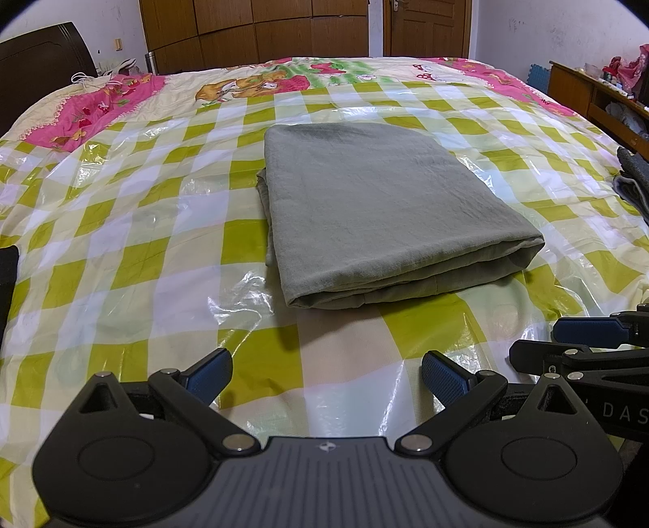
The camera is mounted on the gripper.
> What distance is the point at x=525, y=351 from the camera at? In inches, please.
5.5 in
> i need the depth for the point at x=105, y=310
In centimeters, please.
21.0 cm
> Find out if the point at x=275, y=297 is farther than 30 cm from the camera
Nope
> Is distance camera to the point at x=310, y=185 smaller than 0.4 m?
Yep
